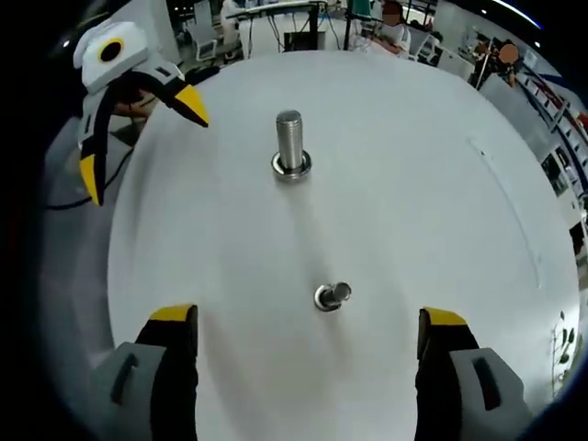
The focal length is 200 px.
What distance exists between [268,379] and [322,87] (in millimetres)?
384

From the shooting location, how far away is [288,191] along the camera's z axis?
0.176 m

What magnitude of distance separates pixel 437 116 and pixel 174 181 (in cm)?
42.8

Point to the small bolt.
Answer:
(330,296)

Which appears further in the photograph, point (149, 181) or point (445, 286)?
point (149, 181)

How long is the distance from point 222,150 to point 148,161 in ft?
0.432

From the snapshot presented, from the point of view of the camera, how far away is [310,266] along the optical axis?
147 millimetres

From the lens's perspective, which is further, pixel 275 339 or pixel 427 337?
pixel 275 339

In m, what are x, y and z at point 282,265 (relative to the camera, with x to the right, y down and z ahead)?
(-0.014, 0.031, 0.147)

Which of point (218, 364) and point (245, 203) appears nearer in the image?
point (218, 364)

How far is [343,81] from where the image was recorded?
0.929 ft

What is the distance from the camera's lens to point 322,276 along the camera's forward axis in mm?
143

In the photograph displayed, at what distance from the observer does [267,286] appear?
141 mm

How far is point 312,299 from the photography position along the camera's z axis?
0.136 m

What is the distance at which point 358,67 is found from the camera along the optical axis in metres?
0.328

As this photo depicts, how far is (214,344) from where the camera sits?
0.120 meters

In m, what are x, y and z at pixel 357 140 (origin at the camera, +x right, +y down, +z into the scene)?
(0.066, -0.100, 0.207)

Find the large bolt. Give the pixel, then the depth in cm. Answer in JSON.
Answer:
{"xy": [290, 148], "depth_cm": 14.7}

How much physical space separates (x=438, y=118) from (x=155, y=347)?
0.433m
